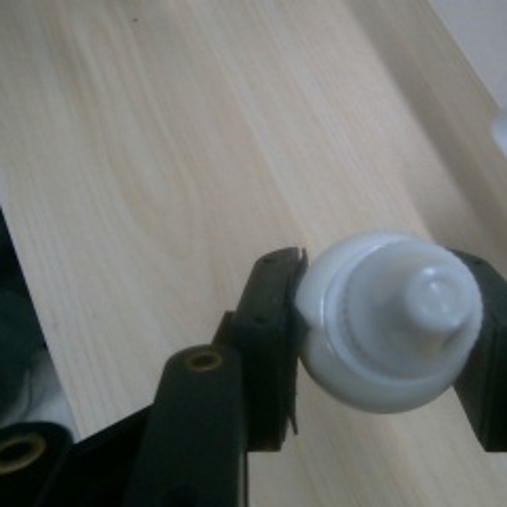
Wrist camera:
How much distance separates the camera from the small white bottle at x=389, y=303? Answer: 7.1 cm
Hey, how wide's the small white bottle at x=389, y=303? Answer: 3.2 cm
